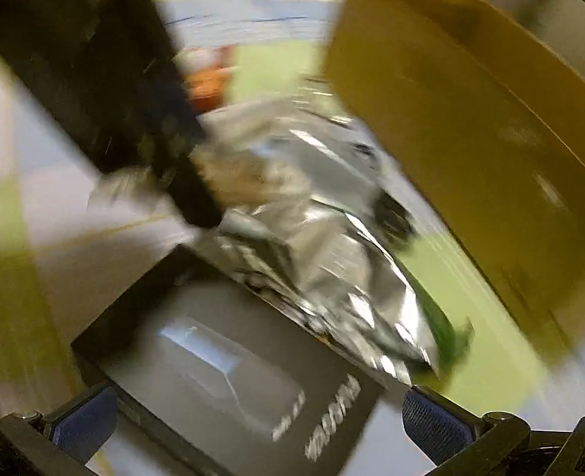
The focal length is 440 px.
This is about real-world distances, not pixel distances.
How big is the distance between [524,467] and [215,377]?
0.479 ft

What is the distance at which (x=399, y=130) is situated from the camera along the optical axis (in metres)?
0.373

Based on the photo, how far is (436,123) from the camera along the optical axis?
0.336 meters

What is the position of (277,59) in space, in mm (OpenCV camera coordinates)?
(-14, -210, 498)

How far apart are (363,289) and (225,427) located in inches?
4.96

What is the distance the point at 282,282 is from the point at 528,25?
0.527m

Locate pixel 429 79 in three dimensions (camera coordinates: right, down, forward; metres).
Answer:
(0.109, -0.127, 0.327)

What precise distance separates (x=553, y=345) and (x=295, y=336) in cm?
26.3

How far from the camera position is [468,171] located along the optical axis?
0.322 m

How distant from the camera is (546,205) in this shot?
27.1 cm

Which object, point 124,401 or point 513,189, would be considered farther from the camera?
point 513,189

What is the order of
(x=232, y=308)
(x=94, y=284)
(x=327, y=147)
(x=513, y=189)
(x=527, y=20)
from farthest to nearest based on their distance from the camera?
(x=527, y=20)
(x=327, y=147)
(x=513, y=189)
(x=94, y=284)
(x=232, y=308)

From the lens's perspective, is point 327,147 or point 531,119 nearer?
point 531,119

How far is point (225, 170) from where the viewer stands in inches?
8.05

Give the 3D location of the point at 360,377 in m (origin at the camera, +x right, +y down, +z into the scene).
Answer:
(0.035, 0.069, 0.216)

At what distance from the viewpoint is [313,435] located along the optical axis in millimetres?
190

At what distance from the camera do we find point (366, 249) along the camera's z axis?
0.279 metres

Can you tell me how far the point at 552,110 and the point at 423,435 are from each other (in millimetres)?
456

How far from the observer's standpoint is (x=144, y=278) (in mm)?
214

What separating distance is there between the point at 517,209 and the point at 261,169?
0.633 ft

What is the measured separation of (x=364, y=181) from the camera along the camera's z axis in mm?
324

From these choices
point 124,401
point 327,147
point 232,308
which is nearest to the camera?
point 124,401

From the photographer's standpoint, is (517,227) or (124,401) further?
(517,227)
